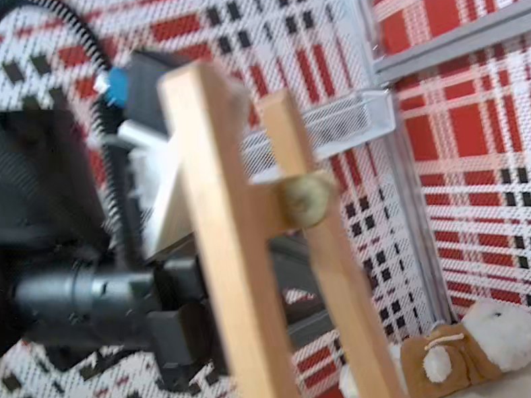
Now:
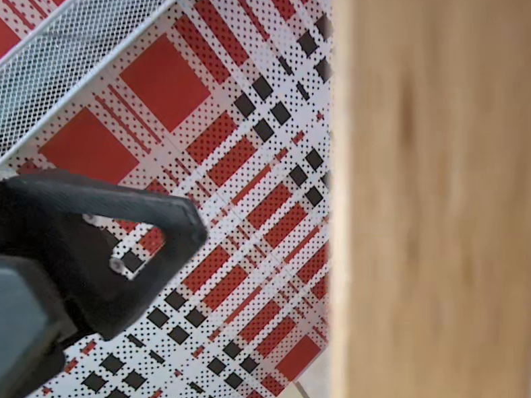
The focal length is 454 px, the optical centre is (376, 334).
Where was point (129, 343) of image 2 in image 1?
[154, 385]
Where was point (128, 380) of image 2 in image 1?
out of view
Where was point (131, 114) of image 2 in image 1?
hidden
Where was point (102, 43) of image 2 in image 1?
hidden
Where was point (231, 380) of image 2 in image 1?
out of view
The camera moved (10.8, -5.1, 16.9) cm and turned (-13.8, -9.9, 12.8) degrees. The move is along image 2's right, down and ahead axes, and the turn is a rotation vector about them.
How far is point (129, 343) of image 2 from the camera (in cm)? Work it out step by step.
In image 1: (154, 385)
Lens distortion: small
Corrected for the turn = (154, 385) rotated by (13.8, 9.9, -12.8) degrees = (249, 312)
Parallax in x = 249 − 129 = 120 px
Pixels from centre = 249 − 376 = -127 px
Depth = (focal length × move right − pixels from centre × move ahead) ÷ parallax = (454 × 10.8 − (-127) × 16.9) ÷ 120 = (4903.2 − (-2146.3)) ÷ 120 = 7049.5 ÷ 120 = 58.7 cm
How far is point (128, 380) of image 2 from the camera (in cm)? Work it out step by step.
In image 1: out of view, so can't triangulate
Depth by eye ≈ 60.1 cm
